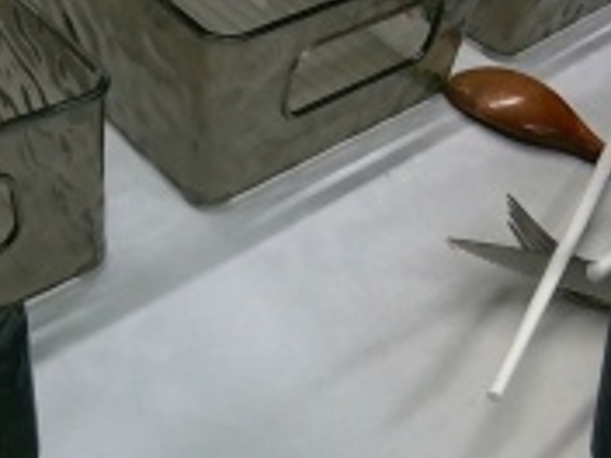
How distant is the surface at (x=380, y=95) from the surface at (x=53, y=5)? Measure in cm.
13.9 centimeters.
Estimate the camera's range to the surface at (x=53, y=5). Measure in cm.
30.6 centimeters.
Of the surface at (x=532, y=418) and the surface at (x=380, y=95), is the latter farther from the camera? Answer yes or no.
Yes.
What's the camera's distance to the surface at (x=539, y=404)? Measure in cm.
25.6 centimeters.
